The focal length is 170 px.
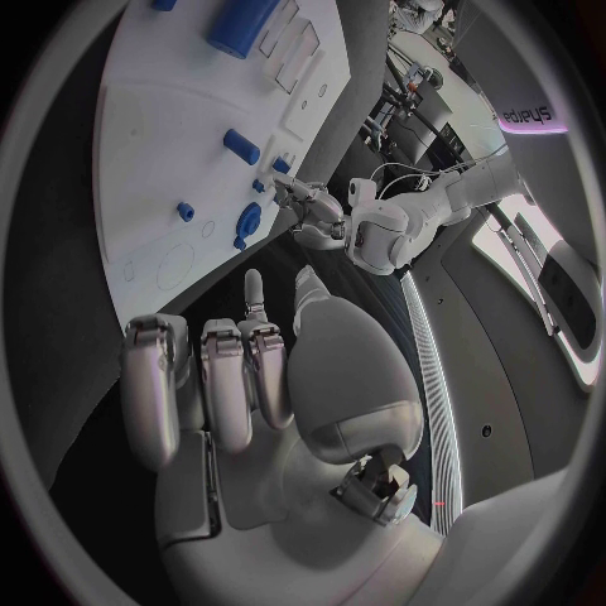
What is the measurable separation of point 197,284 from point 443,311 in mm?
2262

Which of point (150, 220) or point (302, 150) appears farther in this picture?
point (302, 150)

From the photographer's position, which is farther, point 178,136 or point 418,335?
point 418,335

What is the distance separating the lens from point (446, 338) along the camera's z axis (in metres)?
1.330

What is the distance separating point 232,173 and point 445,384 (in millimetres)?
1744

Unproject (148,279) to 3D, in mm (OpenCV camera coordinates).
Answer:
(-172, -21, 149)

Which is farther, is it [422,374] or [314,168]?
[422,374]

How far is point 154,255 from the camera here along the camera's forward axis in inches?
5.60

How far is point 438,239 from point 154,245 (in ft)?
11.491

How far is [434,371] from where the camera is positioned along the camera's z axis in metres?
1.215

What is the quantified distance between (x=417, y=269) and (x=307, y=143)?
307.1 centimetres

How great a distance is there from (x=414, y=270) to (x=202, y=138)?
3316 mm

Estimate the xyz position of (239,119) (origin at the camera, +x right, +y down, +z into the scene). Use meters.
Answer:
(-0.059, -0.146, 0.125)

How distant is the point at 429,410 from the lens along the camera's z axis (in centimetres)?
101.6

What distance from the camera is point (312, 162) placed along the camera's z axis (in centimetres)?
41.3

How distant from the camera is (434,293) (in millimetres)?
1833

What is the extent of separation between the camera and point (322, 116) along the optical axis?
266 millimetres

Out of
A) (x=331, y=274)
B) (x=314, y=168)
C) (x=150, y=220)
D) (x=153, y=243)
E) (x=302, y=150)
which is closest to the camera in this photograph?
(x=150, y=220)

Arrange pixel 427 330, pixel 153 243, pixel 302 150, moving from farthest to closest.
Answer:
1. pixel 427 330
2. pixel 302 150
3. pixel 153 243

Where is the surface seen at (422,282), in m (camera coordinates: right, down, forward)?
(1.925, -0.259, 2.228)

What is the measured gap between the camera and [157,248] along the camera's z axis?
0.141m

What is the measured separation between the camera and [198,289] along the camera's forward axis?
288mm

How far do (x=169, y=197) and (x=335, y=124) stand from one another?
45.4 centimetres
